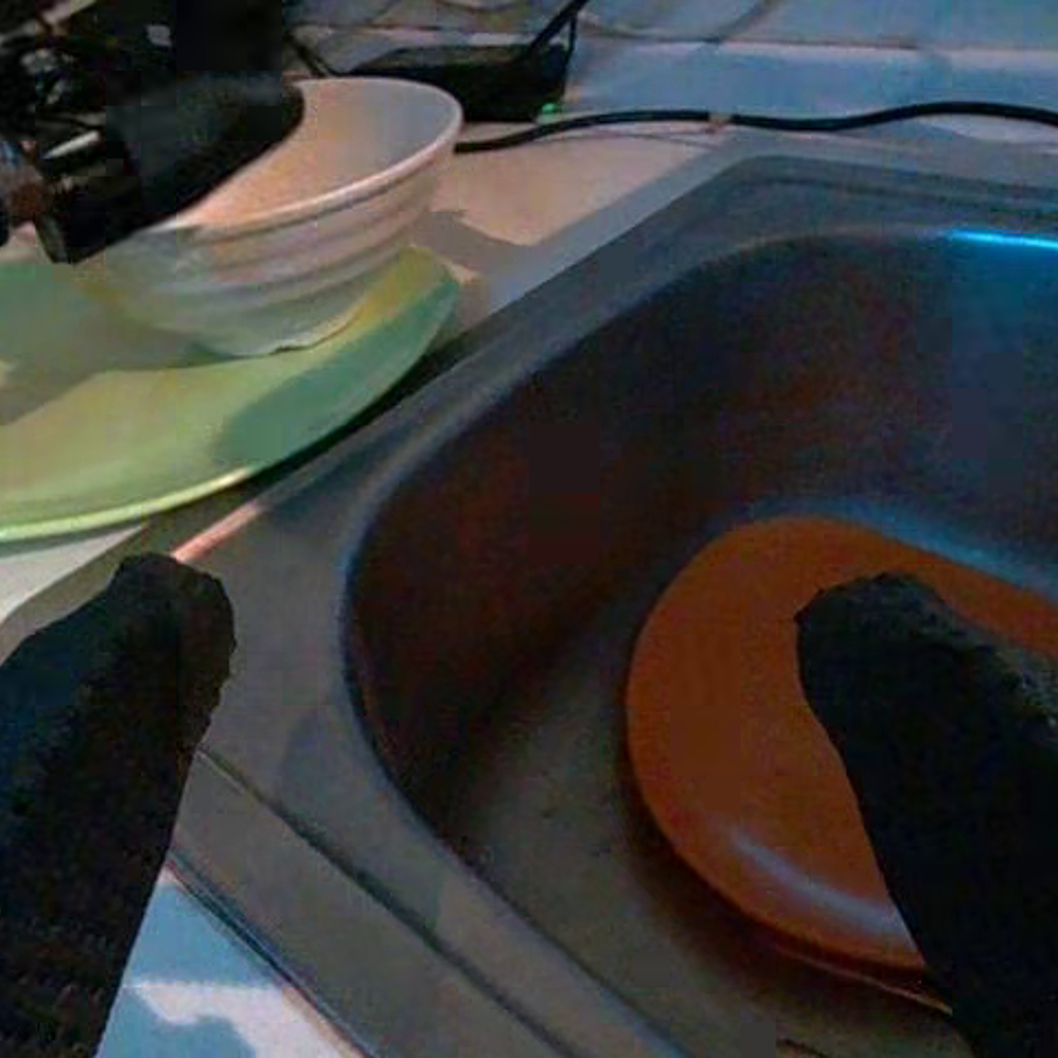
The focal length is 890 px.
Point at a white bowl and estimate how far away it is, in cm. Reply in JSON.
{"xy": [265, 265], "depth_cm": 27.0}
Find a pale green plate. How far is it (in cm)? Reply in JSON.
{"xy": [25, 413], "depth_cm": 30.9}
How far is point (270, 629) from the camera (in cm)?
21.9
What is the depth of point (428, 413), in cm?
28.7
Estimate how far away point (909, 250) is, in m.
0.36
